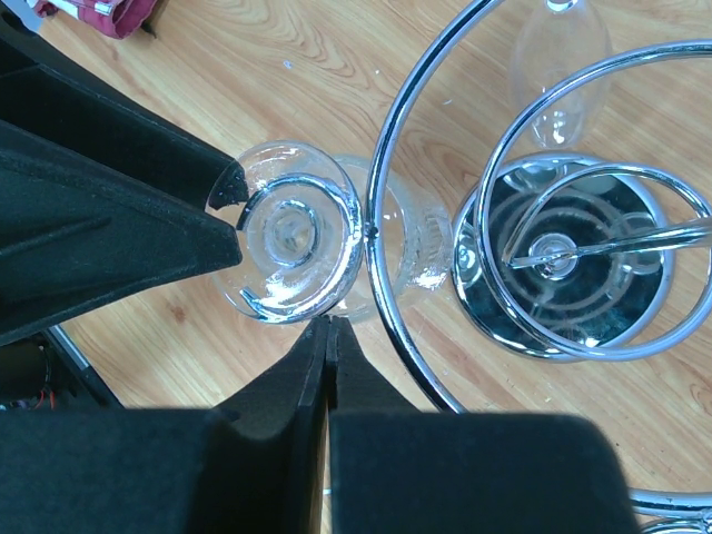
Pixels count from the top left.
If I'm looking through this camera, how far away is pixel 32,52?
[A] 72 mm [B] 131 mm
[B] 131 mm
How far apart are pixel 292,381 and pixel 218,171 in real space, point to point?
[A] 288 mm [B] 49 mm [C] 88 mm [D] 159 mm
[C] 88 mm
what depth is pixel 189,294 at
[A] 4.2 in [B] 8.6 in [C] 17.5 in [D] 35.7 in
[C] 17.5 in
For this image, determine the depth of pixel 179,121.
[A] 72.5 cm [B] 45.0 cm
[B] 45.0 cm
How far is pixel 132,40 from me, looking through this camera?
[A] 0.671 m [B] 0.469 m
[B] 0.469 m
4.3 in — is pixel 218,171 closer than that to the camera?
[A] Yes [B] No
[B] No
